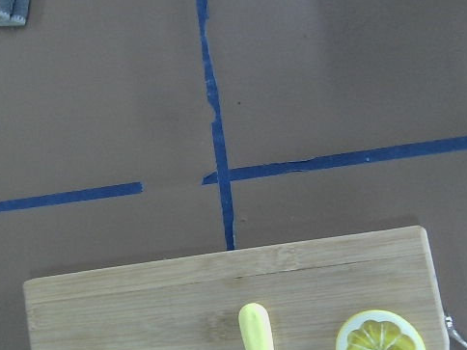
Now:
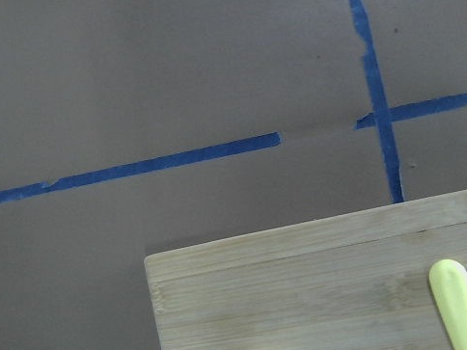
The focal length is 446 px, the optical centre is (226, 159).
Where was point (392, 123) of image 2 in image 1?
[230, 182]
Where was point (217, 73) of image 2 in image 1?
[95, 127]
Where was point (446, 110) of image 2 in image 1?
[273, 175]
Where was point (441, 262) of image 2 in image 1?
[247, 306]
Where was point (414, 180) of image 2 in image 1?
[243, 232]
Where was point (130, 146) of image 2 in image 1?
[22, 183]
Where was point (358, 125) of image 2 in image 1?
[204, 182]
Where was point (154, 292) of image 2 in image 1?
[29, 312]
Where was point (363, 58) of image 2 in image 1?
[212, 124]
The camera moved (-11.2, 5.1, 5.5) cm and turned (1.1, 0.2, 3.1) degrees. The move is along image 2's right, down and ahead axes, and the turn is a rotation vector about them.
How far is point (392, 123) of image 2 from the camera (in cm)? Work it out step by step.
Same point in image 1: (230, 182)
Lens distortion: small
Corrected for the turn = (230, 182) rotated by (-1.1, -0.2, -3.1) degrees = (230, 190)
Parallax in x = 230 - 392 = -162 px
Pixels from centre = 230 - 226 = 4 px
Depth = (focal length * move right - pixels from centre * move ahead) / parallax = (446 * (-11.2) - 4 * 5.5) / (-162) = (-4995.2 - 22) / (-162) = -5017.2 / (-162) = 31.0 cm
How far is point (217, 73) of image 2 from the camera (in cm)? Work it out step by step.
Same point in image 1: (95, 127)
Lens distortion: small
Corrected for the turn = (95, 127) rotated by (-1.1, -0.2, -3.1) degrees = (92, 143)
Parallax in x = 92 - 217 = -125 px
Pixels from centre = 92 - 226 = -134 px
Depth = (focal length * move right - pixels from centre * move ahead) / parallax = (446 * (-11.2) - (-134) * 5.5) / (-125) = (-4995.2 - (-737)) / (-125) = -4258.2 / (-125) = 34.1 cm
